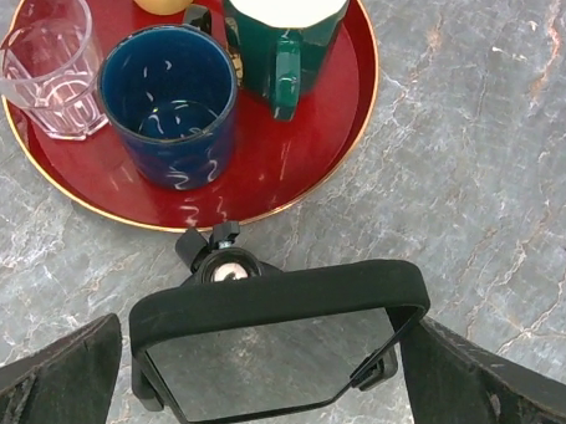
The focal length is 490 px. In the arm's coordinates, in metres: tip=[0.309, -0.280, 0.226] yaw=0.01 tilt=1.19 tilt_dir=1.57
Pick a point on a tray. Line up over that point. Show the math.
Tray: pixel (281, 161)
Where the gripper would land: (260, 326)
Offset right in the image: about 0.019 m
Offset up in the image: about 0.173 m
Image right, in the arm's axes = (cos(yaw), sin(yaw)) = (cos(0.01), sin(0.01)) = (1.000, 0.010)
Image up, in the arm's axes = (-sin(yaw), cos(yaw)) = (-0.010, 1.000)
Move = offset right * image right + offset up * image up = 0.019 * (1.000, 0.010) + 0.173 * (-0.010, 1.000) = (0.017, 0.173) m
Target = tip + move = (0.309, -0.280) + (0.017, 0.173) = (0.326, -0.107) m
Length of the move = sqrt(0.017^2 + 0.173^2) = 0.174 m
Lined up to begin with (within 0.02 m)? 0.174 >= 0.02, so no
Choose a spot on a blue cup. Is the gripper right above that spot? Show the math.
Blue cup: pixel (168, 77)
Where the gripper would land: (260, 326)
Offset right in the image: about -0.066 m
Offset up in the image: about 0.214 m
Image right, in the arm's axes = (cos(yaw), sin(yaw)) = (cos(0.01), sin(0.01)) = (1.000, 0.010)
Image up, in the arm's axes = (-sin(yaw), cos(yaw)) = (-0.010, 1.000)
Move = offset right * image right + offset up * image up = -0.066 * (1.000, 0.010) + 0.214 * (-0.010, 1.000) = (-0.068, 0.213) m
Target = tip + move = (0.309, -0.280) + (-0.068, 0.213) = (0.241, -0.067) m
Length of the move = sqrt((-0.068)^2 + 0.213^2) = 0.224 m
Lined up (within 0.02 m)? 0.224 >= 0.02, so no
